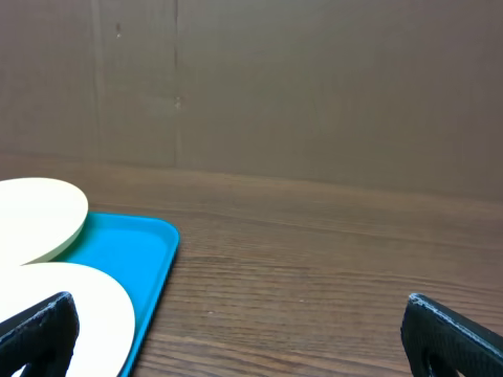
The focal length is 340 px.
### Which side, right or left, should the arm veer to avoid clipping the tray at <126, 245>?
Right

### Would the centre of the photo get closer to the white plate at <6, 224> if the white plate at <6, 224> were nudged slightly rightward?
Yes

